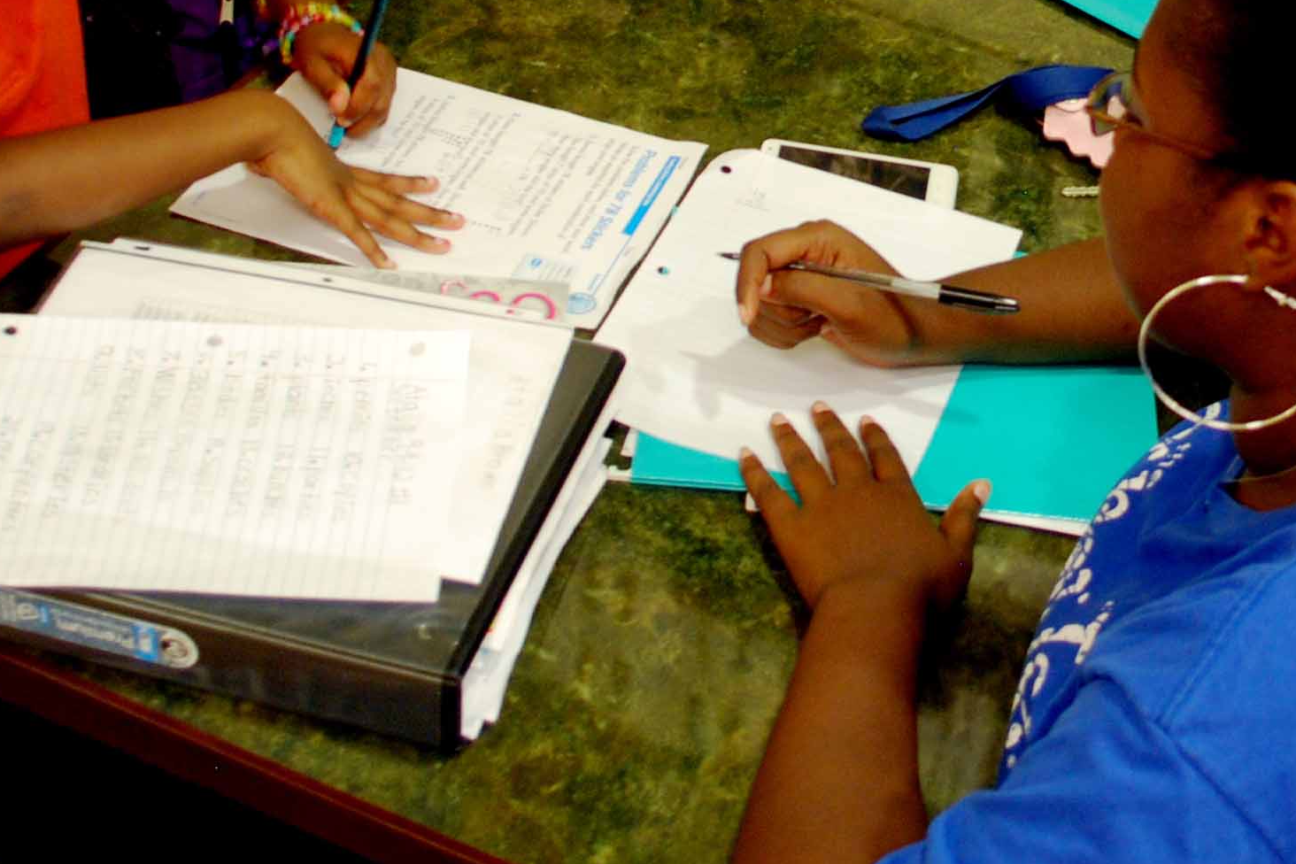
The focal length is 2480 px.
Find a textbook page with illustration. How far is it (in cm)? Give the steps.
Pixel: (491, 181)
Opposite edges: (191, 187), (676, 197)
Span in the image = √((676 - 191)² + (197 - 187)²) = 485 px
True span ≈ 26.3 cm
Depth = focal length · true span / span in the image = 2480 · 26.3 / 485 = 134.5 cm
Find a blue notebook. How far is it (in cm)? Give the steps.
Pixel: (992, 440)
Opposite edges: (633, 473), (1156, 423)
Span in the image = √((1156 - 633)² + (473 - 423)²) = 525 px
True span ≈ 26.3 cm
Depth = focal length · true span / span in the image = 2480 · 26.3 / 525 = 124.2 cm
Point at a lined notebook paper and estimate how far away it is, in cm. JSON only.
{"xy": [189, 459], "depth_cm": 109.4}
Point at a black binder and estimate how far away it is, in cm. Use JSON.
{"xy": [313, 633], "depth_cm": 104.7}
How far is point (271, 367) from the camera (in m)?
1.139
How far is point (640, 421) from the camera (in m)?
1.207
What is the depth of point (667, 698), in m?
1.091
